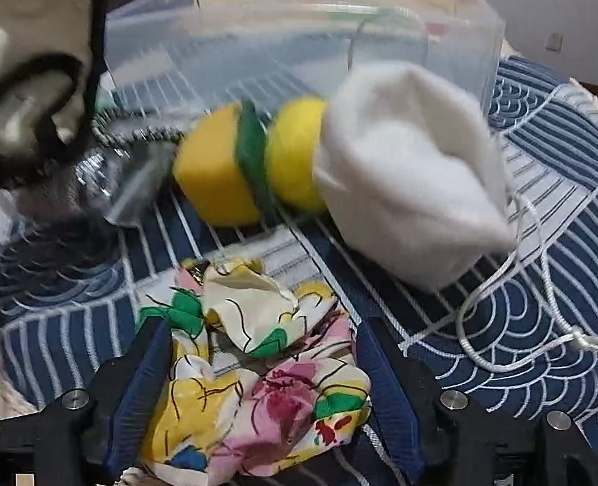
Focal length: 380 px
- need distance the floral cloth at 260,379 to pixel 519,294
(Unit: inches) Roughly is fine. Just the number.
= 4
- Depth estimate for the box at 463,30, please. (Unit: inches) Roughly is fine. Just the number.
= 5
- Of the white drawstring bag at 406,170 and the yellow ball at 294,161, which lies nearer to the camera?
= white drawstring bag
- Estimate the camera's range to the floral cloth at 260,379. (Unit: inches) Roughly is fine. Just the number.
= 4
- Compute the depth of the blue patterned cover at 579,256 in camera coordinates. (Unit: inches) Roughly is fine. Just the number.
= 5
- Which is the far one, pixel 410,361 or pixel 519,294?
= pixel 519,294
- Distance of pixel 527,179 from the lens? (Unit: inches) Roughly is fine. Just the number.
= 6
